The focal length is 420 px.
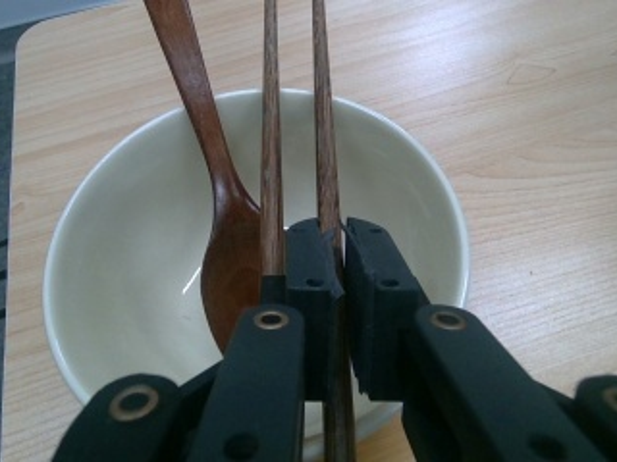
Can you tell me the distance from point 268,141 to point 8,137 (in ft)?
4.149

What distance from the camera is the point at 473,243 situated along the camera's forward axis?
7.65 inches

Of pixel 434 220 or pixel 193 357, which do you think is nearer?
pixel 434 220

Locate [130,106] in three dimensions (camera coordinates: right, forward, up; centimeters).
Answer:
(-10.9, 24.9, 7.6)

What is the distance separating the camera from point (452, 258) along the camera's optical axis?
11.7 cm

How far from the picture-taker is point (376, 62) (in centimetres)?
26.1

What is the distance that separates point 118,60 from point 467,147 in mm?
227

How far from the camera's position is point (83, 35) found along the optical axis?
0.947ft

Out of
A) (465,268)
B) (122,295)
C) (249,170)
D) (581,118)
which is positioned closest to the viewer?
(465,268)

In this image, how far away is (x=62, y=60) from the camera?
27.6 cm

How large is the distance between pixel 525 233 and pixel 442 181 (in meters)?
0.092

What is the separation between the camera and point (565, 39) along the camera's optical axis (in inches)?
10.40

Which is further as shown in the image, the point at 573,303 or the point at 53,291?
the point at 573,303

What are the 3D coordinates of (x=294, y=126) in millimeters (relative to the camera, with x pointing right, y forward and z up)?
(-6, 156, 39)

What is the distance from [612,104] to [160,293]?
0.253 meters

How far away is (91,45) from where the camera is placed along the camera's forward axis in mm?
282

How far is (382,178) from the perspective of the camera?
150mm
